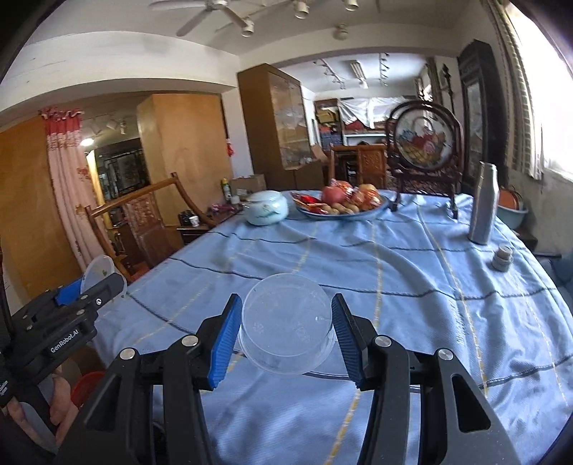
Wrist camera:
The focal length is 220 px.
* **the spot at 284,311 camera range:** 122 millimeters.
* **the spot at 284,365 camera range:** 106 millimeters.
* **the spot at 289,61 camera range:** 1981 millimeters.
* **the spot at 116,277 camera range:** 150 millimeters.
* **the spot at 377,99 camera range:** 3924 millimeters.
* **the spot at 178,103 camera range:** 1750 millimeters.
